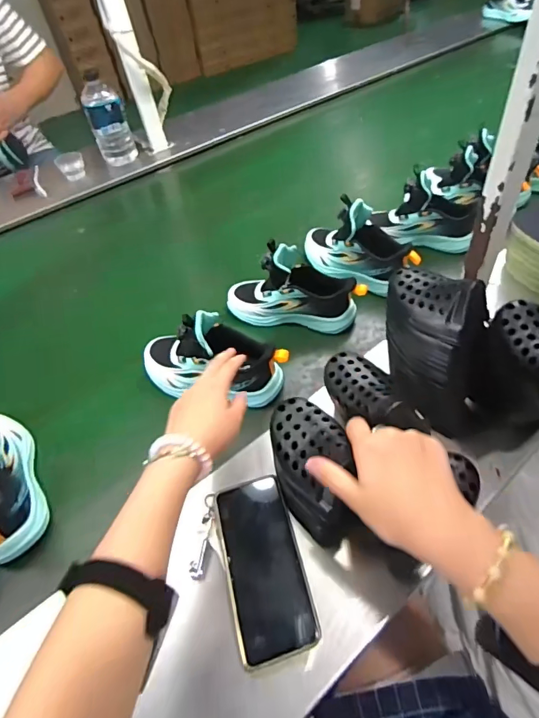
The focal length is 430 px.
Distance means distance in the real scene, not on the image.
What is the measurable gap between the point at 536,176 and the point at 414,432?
2.284ft

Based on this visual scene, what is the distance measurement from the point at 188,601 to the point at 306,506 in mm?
157

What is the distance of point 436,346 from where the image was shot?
478 mm

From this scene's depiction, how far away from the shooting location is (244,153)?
3.495ft

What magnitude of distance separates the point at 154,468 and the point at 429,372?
31.7 centimetres

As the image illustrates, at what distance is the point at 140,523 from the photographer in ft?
1.222

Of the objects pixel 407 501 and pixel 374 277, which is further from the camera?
pixel 374 277

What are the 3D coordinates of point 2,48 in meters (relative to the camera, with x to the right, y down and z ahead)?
(-0.736, -0.866, 1.109)

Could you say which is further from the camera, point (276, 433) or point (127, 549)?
point (276, 433)

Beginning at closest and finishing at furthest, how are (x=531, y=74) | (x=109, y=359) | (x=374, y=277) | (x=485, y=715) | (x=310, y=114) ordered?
(x=531, y=74) < (x=485, y=715) < (x=374, y=277) < (x=109, y=359) < (x=310, y=114)

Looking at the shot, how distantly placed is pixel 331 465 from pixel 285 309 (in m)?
0.334

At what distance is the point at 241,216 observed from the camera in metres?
0.969

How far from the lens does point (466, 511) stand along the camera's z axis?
1.092 feet

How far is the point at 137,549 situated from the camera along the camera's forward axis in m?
0.359

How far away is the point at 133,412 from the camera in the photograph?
3.029 ft

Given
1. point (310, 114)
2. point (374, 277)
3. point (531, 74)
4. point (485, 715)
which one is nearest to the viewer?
point (531, 74)

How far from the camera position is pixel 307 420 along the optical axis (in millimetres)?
484

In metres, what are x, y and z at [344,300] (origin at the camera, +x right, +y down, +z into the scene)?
(0.119, -0.097, 0.653)

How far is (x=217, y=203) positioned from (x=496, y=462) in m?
0.797

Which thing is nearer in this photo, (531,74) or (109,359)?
(531,74)

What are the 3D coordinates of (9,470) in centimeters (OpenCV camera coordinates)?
(-29.7, 12.0, 54.1)

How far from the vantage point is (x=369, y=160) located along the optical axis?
1.146 meters

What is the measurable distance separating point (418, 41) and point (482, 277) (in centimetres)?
151.4
